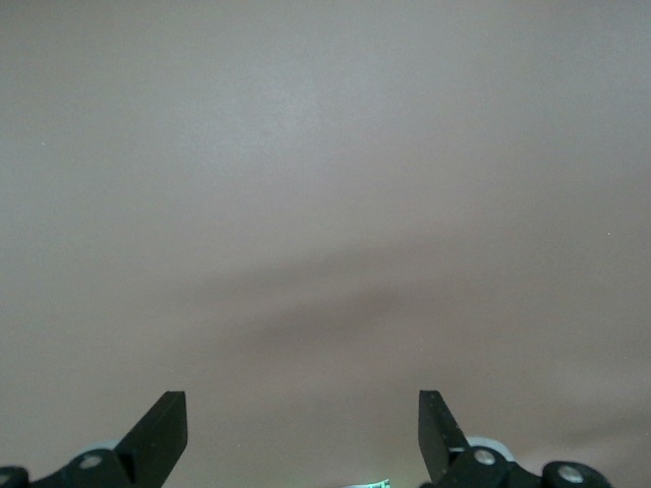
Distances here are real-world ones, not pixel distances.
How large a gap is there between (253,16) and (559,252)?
1.677 ft

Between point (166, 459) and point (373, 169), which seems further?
point (373, 169)

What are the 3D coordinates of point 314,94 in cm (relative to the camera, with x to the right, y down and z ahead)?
(-1.7, -19.5, 49.6)

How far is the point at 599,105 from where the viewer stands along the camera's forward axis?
19.84 inches

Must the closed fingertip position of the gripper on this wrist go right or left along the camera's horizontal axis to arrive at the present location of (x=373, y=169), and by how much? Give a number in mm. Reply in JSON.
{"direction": "right", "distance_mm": 70}

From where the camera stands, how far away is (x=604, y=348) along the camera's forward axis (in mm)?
589

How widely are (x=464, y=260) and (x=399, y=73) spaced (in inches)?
10.38

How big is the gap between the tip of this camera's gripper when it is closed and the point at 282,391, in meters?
0.459

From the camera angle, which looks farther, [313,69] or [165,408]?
[313,69]

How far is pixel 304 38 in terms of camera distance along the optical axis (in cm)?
47.9

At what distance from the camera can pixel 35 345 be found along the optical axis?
0.558 metres

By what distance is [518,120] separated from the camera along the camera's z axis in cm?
50.5

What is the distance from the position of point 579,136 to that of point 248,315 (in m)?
0.508

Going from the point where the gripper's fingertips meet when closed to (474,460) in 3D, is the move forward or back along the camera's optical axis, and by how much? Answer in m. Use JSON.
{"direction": "back", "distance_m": 0.062}

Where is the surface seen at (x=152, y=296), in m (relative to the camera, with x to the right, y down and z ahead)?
(-0.247, 0.067, 0.550)

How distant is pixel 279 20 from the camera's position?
474mm

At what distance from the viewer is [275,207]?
20.77 inches

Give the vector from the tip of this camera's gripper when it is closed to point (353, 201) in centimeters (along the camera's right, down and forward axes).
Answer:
(4.3, -12.4, 36.4)

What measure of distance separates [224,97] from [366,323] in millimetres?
361

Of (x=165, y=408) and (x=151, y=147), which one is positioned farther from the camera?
(x=151, y=147)

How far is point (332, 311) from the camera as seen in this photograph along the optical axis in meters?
0.565

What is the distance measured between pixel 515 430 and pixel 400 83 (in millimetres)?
549

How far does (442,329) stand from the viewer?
0.576m

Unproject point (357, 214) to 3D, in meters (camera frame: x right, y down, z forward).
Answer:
(0.039, -0.046, 0.533)

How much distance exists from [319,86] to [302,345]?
355mm
